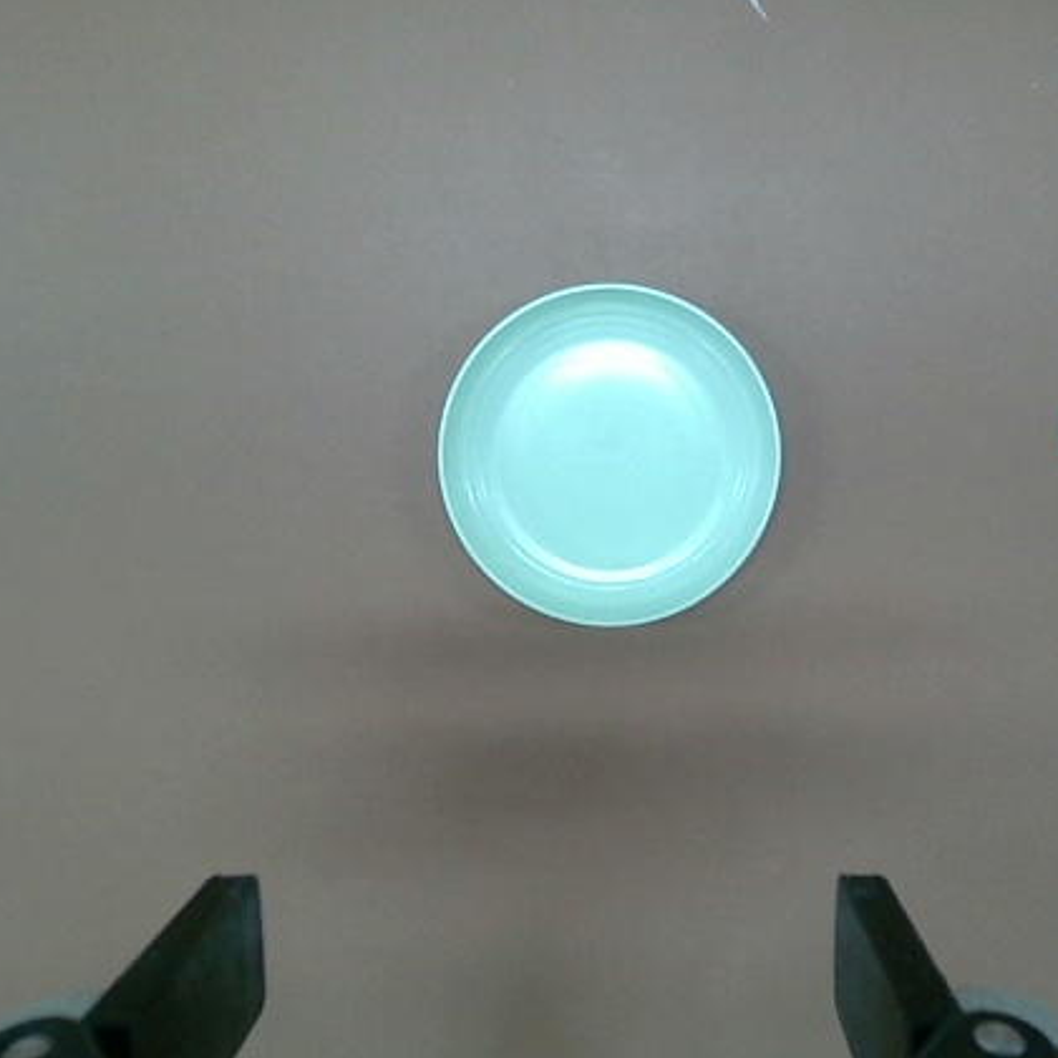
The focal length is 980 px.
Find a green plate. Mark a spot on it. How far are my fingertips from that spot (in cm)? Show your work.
Where the fingertips would meet: at (550, 896), depth ~ 16.4 cm
Green plate: at (610, 454), depth ~ 58.0 cm
Forward = object depth - fingertip depth = 58.0 - 16.4 = 41.6 cm
Right of the fingertips ~ 1.0 cm
Down from the fingertips ~ -10.5 cm
Total distance = sqrt(forward**2 + right**2 + down**2) = sqrt(41.6**2 + 1.0**2 + (-10.5)**2) = 42.9 cm
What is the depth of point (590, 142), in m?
0.561
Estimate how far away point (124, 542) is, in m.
0.592
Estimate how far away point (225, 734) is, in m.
0.608
